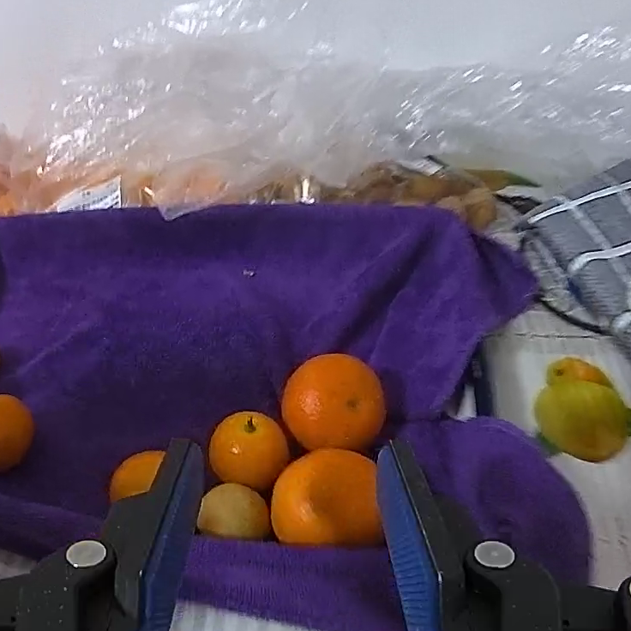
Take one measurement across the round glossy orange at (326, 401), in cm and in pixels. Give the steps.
Physical size: about 4.0 cm
Opposite edges: (282, 399), (385, 404)
Apparent size = sqrt((385 - 282)^2 + (404 - 399)^2) = 103 px
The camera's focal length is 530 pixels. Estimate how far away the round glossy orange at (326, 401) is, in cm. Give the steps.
Distance from the camera = focal length * physical size / apparent size = 530 * 4.0 / 103 = 20.6 cm
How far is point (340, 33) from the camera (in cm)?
32.6
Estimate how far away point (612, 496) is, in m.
0.18
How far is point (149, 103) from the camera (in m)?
0.33
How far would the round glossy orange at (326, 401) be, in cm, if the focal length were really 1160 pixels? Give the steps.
Distance from the camera = focal length * physical size / apparent size = 1160 * 4.0 / 103 = 45.0 cm
